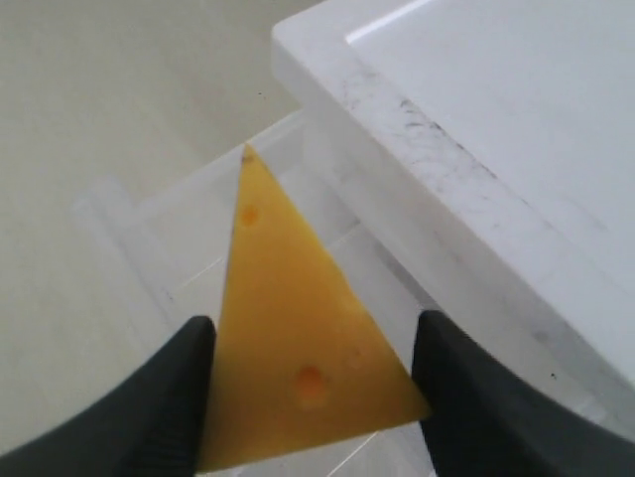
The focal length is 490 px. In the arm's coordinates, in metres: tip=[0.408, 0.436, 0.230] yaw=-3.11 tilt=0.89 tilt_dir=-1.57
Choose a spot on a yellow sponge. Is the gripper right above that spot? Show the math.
Yellow sponge: at (282, 268)
Where the gripper would land: (313, 348)
Gap right in the picture ≈ -0.008 m
Gap up in the picture ≈ 0.016 m
Picture right, in the arm's axes = (cos(yaw), sin(yaw)) = (cos(-3.11), sin(-3.11)) = (-1.000, -0.032)
Picture up, in the arm's axes = (-sin(yaw), cos(yaw)) = (0.032, -1.000)
Move = gap right · picture right + gap up · picture up = -0.008 · (-1.000, -0.032) + 0.016 · (0.032, -1.000) = (0.009, -0.016) m
Target = tip + move = (0.408, 0.436) + (0.009, -0.016) = (0.417, 0.420) m
Distance to move = √(0.009² + (-0.016)²) = 0.018 m
Lined up (within 0.02 m)? 0.018 < 0.02, so yes
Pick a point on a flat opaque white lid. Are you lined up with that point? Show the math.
Flat opaque white lid: at (515, 129)
Where the gripper would land: (313, 348)
Gap right in the picture ≈ 0.064 m
Gap up in the picture ≈ 0.071 m
Picture right, in the arm's axes = (cos(yaw), sin(yaw)) = (cos(-3.11), sin(-3.11)) = (-1.000, -0.032)
Picture up, in the arm's axes = (-sin(yaw), cos(yaw)) = (0.032, -1.000)
Move = gap right · picture right + gap up · picture up = 0.064 · (-1.000, -0.032) + 0.071 · (0.032, -1.000) = (-0.062, -0.073) m
Target = tip + move = (0.408, 0.436) + (-0.062, -0.073) = (0.346, 0.363) m
Distance to move = √((-0.062)² + (-0.073)²) = 0.096 m
Lined up (within 0.02 m)? 0.096 ≥ 0.02, so no
